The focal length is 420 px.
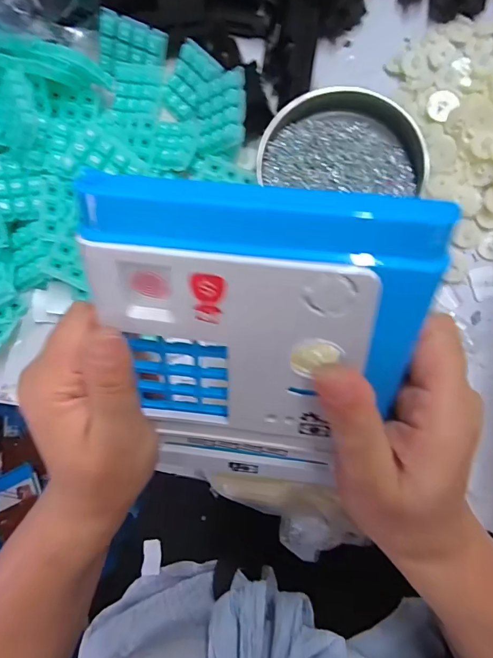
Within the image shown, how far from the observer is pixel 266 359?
174 mm

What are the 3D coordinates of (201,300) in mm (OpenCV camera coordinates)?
(-16, -11, 154)

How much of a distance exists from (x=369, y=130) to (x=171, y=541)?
16.36 inches

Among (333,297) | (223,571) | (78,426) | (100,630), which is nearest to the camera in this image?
(333,297)

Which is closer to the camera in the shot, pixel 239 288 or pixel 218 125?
pixel 239 288

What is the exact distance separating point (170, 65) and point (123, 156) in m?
0.108

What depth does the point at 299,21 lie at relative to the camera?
364mm

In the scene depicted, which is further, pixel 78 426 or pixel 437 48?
pixel 437 48

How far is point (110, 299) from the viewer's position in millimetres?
163

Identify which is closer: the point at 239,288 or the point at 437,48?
the point at 239,288

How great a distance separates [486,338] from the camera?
1.130 ft

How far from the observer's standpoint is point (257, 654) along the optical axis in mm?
223

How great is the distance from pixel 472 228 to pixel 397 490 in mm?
266

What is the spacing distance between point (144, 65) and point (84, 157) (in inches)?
4.44

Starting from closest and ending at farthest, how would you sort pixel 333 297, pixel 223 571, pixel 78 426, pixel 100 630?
pixel 333 297
pixel 78 426
pixel 223 571
pixel 100 630

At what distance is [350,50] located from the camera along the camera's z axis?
392mm

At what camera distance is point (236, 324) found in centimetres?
16.1

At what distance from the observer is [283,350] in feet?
0.551

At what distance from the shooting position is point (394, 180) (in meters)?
0.359

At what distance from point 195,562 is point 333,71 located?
0.462 m

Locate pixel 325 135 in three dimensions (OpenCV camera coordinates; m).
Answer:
(0.069, -0.171, 0.373)

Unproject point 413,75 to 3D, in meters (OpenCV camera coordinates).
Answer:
(0.147, -0.223, 0.373)
